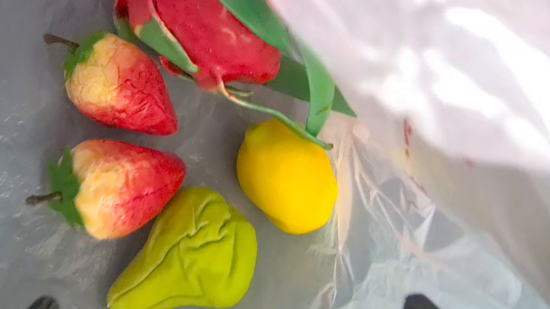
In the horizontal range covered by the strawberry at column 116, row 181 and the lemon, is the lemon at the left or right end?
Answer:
right
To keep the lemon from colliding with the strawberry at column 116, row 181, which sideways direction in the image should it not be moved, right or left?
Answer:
left
